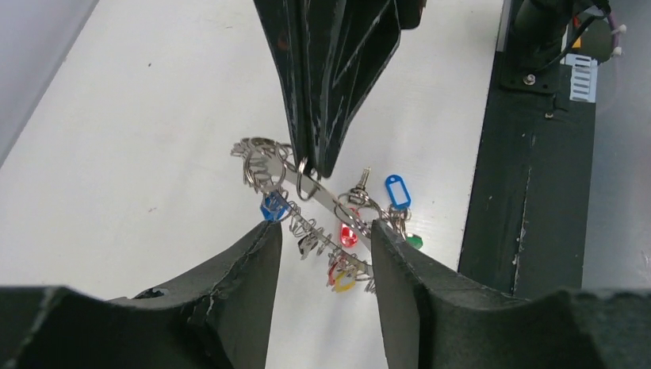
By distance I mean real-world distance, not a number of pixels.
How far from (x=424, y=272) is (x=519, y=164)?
1.292ft

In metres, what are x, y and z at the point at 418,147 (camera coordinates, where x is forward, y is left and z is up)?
(0.444, -0.120, 0.047)

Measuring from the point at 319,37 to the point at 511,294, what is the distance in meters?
0.362

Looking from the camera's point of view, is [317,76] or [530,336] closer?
[530,336]

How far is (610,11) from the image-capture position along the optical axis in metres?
0.385

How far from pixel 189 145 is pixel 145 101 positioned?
11.9 cm

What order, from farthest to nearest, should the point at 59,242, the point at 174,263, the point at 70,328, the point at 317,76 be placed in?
the point at 59,242, the point at 174,263, the point at 317,76, the point at 70,328

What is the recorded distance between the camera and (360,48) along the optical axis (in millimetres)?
146

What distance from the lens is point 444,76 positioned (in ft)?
1.545

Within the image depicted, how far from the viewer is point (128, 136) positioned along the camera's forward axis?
51.8 cm

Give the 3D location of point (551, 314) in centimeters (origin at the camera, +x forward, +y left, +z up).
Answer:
(3.4, -2.3, -1.3)

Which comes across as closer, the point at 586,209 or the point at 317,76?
the point at 317,76

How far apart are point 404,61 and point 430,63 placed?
0.123 ft

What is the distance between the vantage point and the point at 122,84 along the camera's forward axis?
553 mm

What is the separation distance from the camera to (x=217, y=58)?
540 mm

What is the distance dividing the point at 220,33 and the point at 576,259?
582 millimetres

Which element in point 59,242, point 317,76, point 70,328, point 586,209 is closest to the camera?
point 70,328

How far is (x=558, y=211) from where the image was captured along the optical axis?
15.39 inches

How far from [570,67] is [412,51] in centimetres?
20.6

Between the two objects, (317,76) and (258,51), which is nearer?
(317,76)

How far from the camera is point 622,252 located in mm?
366

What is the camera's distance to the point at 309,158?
0.147m

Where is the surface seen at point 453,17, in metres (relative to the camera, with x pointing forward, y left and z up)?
(0.498, -0.188, 0.243)
